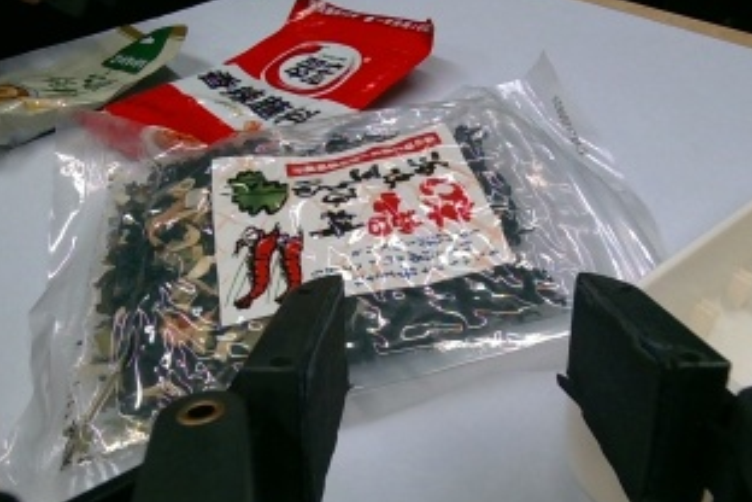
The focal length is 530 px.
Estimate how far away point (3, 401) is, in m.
0.21
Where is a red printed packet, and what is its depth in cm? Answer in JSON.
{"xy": [316, 71], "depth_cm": 37.6}
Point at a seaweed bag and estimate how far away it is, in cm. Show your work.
Pixel: (435, 199)
Endpoints: (33, 321), (575, 139)
Size in pixels = sqrt((575 - 33)**2 + (321 - 139)**2) = 572 px
True size ~ 27.6 cm
Depth = focal length * true size / size in pixels = 530 * 27.6 / 572 = 25.6 cm
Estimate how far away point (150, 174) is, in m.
0.26
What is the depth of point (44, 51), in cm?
46.1
